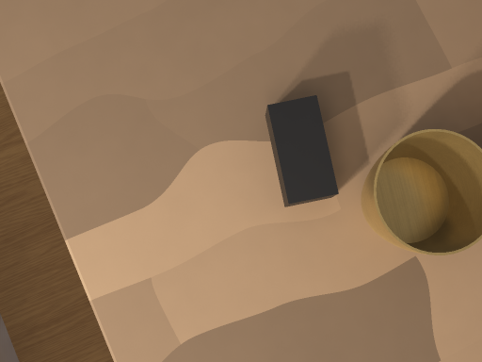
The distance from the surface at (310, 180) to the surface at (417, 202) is 0.070 m.
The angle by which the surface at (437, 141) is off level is 86 deg.
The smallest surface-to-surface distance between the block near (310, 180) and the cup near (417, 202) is 0.014 m.
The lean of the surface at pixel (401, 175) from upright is 90 deg.
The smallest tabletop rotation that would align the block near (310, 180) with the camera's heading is 14 deg.
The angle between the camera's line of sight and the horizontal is 84 deg.
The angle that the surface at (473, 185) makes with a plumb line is 5 deg.
